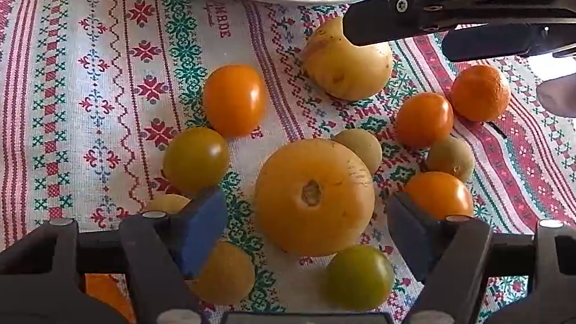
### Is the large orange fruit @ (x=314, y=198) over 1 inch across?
Yep

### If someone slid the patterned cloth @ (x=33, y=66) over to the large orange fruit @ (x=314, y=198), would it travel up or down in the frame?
down

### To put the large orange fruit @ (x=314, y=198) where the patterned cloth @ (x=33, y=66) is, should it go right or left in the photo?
left

